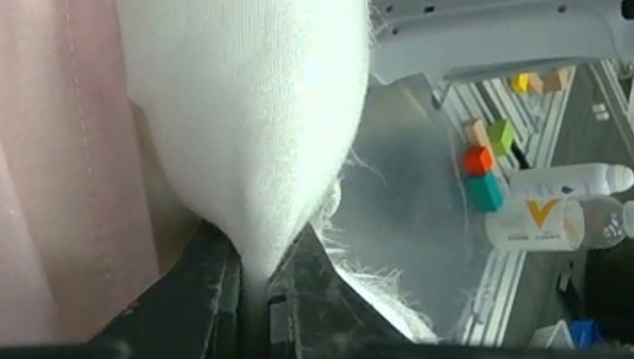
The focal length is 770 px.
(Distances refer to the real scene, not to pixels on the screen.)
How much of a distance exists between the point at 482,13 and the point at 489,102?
1.995ft

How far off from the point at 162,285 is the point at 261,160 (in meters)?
0.029

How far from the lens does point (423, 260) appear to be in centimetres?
90.0

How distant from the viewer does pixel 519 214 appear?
3.271 ft

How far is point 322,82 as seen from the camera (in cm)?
12.2

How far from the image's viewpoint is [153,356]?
7.4cm

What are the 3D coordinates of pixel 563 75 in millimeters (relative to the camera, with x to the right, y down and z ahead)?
(413, -177, 1312)

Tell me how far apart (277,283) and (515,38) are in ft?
1.374

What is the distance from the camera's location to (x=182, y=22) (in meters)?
0.129

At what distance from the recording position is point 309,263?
0.341 ft

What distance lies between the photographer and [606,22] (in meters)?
0.445

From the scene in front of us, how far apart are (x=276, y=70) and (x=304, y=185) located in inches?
0.75

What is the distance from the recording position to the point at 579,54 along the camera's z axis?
0.472m

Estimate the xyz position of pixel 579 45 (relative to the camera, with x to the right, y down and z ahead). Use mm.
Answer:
(157, -81, 467)

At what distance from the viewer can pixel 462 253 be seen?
979 millimetres

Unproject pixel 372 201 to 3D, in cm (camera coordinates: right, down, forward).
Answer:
(5.7, 2.2, 82.7)
